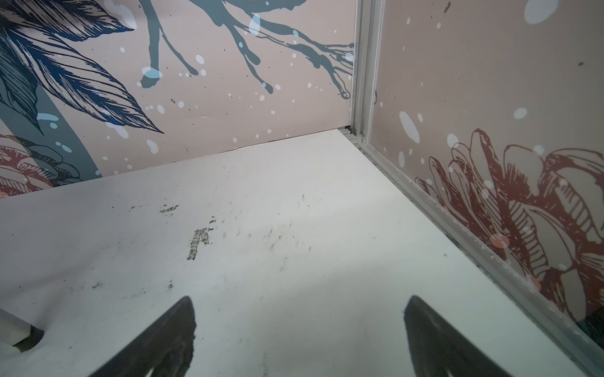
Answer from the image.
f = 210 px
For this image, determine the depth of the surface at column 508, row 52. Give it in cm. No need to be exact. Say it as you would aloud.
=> twenty-one centimetres
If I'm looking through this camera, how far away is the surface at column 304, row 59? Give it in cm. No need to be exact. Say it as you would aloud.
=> forty-three centimetres
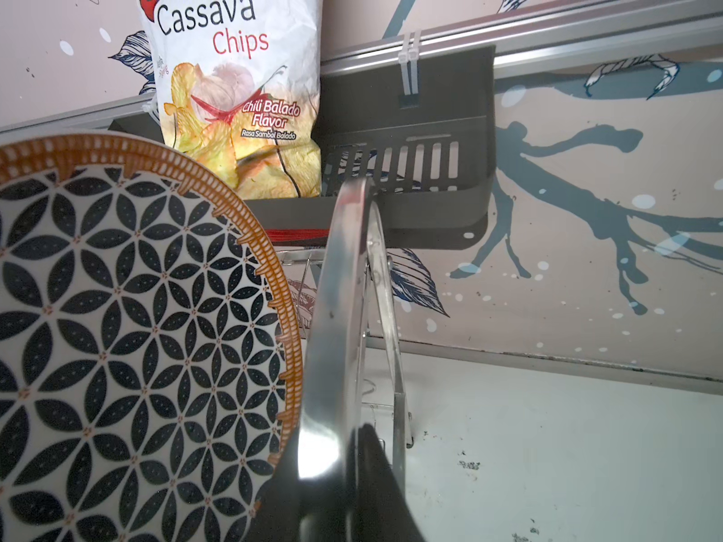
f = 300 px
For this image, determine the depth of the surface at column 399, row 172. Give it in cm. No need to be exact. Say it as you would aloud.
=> twenty-seven centimetres
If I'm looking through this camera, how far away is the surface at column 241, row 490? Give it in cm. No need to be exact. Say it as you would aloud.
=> fifteen centimetres
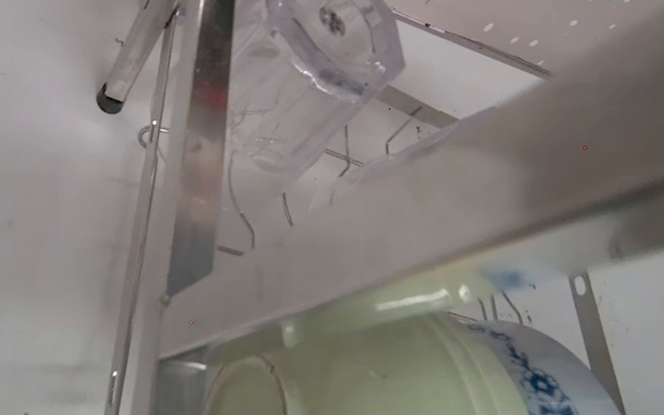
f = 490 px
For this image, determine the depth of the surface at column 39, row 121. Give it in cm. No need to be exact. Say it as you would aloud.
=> twenty-four centimetres
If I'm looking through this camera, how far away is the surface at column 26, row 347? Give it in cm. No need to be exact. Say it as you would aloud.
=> twenty centimetres
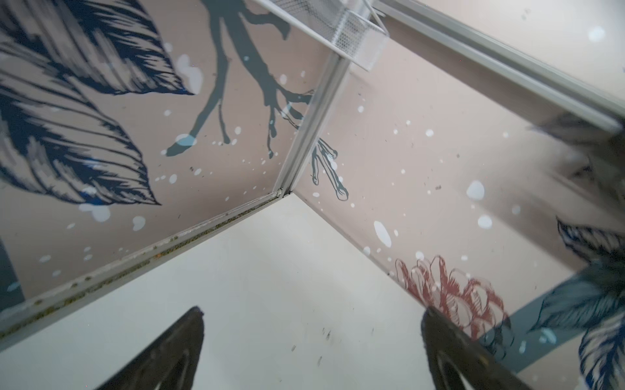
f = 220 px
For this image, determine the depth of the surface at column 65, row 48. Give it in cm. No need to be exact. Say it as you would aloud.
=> seventeen centimetres
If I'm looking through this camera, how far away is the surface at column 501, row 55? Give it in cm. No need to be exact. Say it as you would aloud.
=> thirty-three centimetres
